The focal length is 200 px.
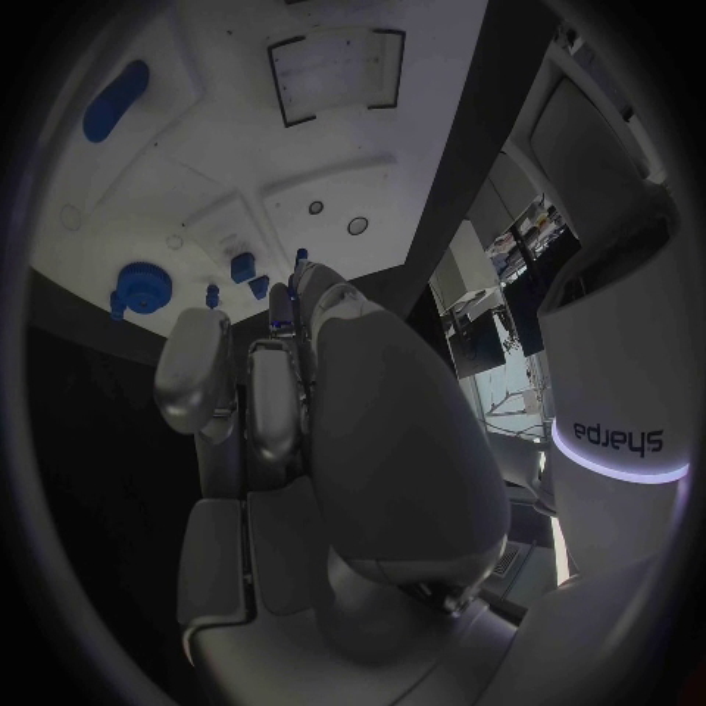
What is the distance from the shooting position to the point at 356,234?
19.7cm

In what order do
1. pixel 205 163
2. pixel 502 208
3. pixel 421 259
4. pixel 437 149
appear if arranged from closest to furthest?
pixel 205 163 < pixel 437 149 < pixel 421 259 < pixel 502 208

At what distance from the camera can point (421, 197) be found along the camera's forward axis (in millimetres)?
179

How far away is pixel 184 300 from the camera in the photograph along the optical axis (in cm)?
18.5

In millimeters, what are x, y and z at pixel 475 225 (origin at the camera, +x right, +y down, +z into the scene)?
(679, -539, 847)

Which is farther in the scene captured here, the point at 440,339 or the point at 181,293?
the point at 440,339

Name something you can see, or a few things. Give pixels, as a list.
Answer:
- peg [300,261]

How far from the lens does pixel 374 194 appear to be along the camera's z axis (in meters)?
0.157

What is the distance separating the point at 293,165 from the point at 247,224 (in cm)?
5.6

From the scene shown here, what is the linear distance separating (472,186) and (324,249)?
188 millimetres

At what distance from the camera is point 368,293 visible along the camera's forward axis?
0.347 metres

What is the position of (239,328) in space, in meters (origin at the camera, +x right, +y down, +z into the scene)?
(-0.179, -0.031, 0.296)

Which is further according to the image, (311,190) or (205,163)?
(311,190)

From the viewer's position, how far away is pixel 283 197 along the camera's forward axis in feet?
0.431

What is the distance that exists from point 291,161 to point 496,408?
11.817 ft

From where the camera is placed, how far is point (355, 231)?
193 millimetres

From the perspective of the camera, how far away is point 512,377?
7.844 feet

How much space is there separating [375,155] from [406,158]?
0.030 m
